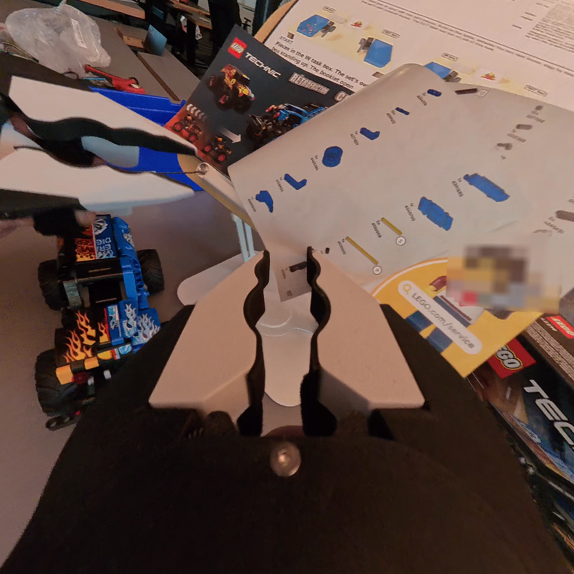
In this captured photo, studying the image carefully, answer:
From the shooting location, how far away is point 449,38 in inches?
8.78

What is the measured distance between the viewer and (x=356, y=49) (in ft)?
0.787

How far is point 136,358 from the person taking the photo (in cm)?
7.4

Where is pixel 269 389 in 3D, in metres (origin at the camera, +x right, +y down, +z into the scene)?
(-0.020, 0.117, 0.305)

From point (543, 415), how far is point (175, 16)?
16.689ft

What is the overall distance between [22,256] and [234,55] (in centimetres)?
34.9

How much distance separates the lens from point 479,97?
16.0cm

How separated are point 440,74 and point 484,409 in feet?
0.900

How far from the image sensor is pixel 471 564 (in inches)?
1.56

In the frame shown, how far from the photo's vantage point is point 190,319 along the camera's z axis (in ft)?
0.284

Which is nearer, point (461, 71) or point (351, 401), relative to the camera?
point (351, 401)

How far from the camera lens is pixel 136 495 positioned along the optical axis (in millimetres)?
46

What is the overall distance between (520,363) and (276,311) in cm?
25.8

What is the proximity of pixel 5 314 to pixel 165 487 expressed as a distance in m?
0.364

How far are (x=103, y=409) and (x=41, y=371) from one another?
0.217m

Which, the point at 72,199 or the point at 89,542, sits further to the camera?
the point at 72,199

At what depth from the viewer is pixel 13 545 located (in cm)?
18.8

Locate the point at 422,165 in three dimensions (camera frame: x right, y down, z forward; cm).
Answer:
(7.2, -6.5, 13.7)

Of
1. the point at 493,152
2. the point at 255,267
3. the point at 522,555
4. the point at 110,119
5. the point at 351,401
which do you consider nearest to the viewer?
the point at 522,555

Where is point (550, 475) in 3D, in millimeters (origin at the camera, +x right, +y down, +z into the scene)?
(176, 125, 179)

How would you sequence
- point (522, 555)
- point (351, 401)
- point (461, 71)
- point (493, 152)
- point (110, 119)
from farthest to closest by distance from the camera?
point (461, 71) > point (110, 119) > point (493, 152) > point (351, 401) > point (522, 555)

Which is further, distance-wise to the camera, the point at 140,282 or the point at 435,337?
the point at 140,282

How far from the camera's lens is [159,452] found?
5.2 centimetres
